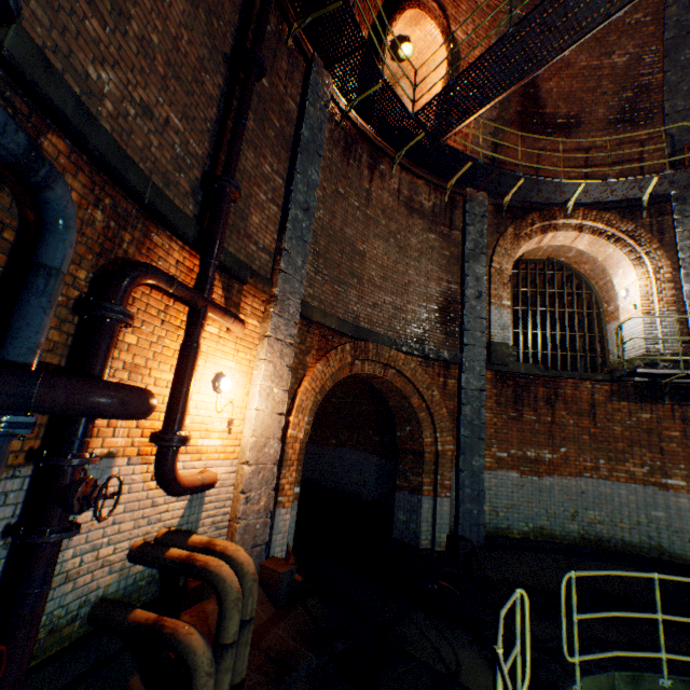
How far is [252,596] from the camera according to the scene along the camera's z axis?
11.4 ft

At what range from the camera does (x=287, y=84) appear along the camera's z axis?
6254mm

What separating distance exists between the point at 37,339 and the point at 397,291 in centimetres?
720

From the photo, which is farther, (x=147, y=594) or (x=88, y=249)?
(x=147, y=594)

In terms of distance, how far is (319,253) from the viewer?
272 inches

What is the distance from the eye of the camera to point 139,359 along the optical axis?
3.55 metres

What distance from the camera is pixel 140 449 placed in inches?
142

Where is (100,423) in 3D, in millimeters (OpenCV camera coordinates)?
(-2233, 715, 3154)

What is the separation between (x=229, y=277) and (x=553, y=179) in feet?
29.9

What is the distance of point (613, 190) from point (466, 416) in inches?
295

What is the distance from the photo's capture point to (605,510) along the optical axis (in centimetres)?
818

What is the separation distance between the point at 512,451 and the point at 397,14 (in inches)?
443

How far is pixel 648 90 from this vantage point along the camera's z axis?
977 centimetres

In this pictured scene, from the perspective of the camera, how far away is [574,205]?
10078 mm

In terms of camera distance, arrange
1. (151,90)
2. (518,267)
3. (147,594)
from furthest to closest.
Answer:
(518,267), (147,594), (151,90)

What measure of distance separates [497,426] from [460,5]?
11390 mm

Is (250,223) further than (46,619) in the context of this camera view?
Yes

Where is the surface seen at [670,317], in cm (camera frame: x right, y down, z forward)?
(738, -62, 784)

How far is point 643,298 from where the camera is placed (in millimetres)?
9133

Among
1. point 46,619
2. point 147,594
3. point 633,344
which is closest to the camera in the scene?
point 46,619

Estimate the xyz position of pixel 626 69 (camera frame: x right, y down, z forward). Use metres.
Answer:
(8.08, -7.89, 9.88)

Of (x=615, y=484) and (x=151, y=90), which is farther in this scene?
(x=615, y=484)

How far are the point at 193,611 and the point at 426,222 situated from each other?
30.4 ft
